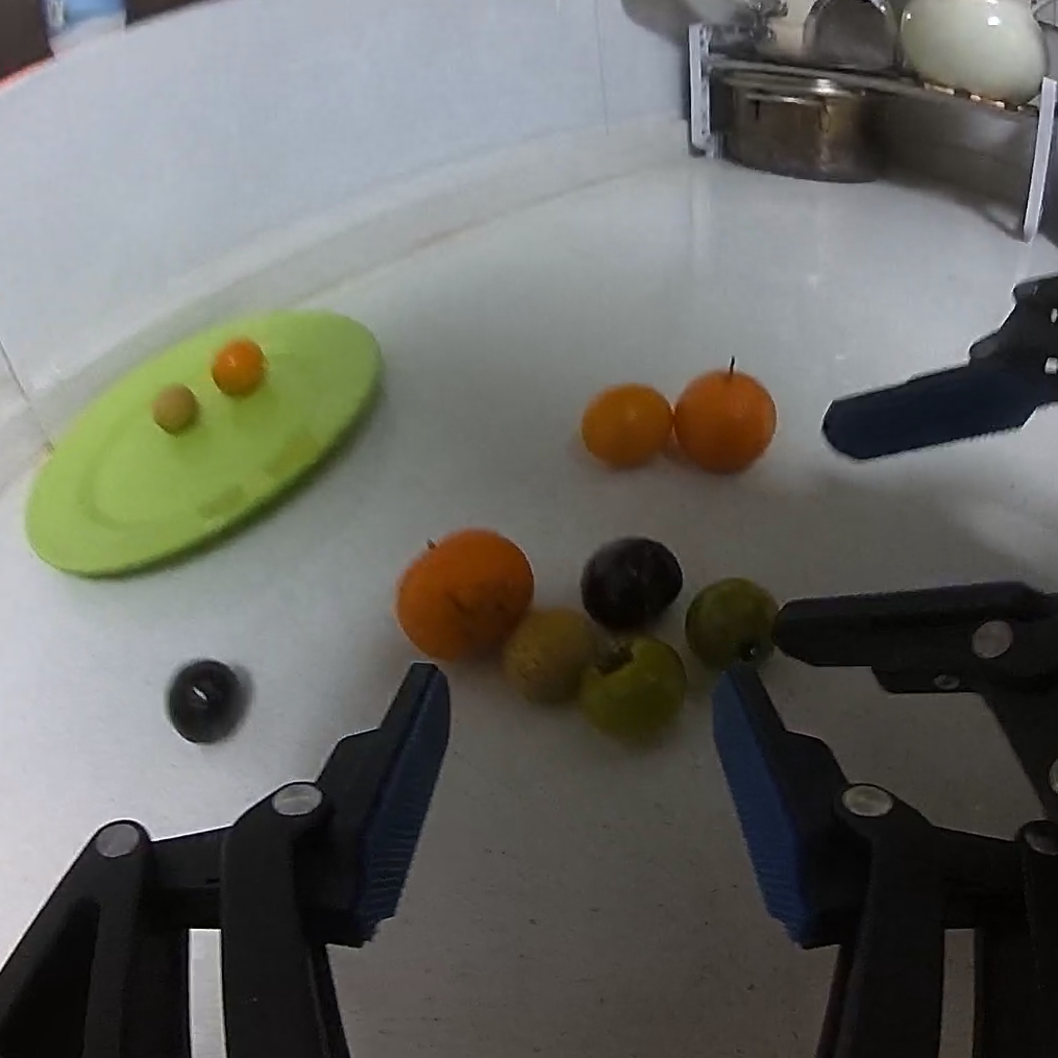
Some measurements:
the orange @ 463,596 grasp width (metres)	0.041
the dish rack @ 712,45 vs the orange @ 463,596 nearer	orange
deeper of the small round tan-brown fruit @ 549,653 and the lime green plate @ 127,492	lime green plate
